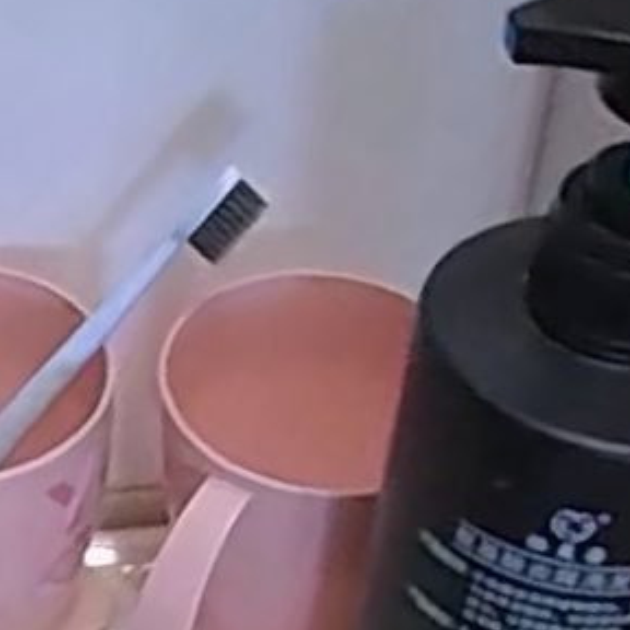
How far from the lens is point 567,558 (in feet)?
0.977

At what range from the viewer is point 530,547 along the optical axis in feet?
0.978

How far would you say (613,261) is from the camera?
284mm

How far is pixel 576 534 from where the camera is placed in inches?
11.53

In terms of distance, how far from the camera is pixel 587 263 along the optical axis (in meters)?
0.286

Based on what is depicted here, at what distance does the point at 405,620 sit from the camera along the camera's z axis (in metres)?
0.430

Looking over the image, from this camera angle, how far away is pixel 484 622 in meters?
0.317

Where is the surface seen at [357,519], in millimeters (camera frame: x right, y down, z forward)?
(11, 55, 405)

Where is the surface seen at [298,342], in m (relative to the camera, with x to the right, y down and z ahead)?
(-0.005, 0.009, 0.472)

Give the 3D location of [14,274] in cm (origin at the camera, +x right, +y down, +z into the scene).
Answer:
(-9.0, -1.2, 45.6)

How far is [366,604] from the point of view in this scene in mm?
433

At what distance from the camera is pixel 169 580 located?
43.0 cm
